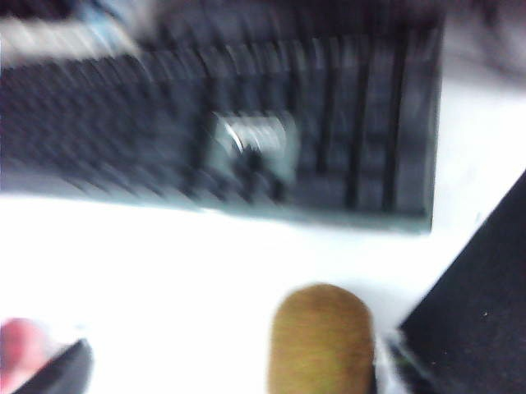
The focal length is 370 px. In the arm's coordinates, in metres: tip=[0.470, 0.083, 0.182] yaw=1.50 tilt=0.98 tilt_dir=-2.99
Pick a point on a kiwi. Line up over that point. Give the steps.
Kiwi: at (320, 338)
Where the gripper would land: (308, 348)
Offset right in the picture ≈ 0.006 m
Offset up in the picture ≈ 0.004 m
Picture right, in the arm's axes = (cos(yaw), sin(yaw)) = (cos(1.50), sin(1.50)) = (0.071, 0.997)
Picture up, in the arm's axes = (-sin(yaw), cos(yaw)) = (-0.997, 0.071)
Move = offset right × picture right + offset up × picture up = 0.006 × (0.071, 0.997) + 0.004 × (-0.997, 0.071) = (-0.004, 0.006) m
Goal = tip + move = (0.470, 0.083) + (-0.004, 0.006) = (0.466, 0.089) m
Length of the move = √((-0.004)² + 0.006²) = 0.007 m
Lined up to begin with (within 0.02 m)? 0.007 < 0.02, so yes
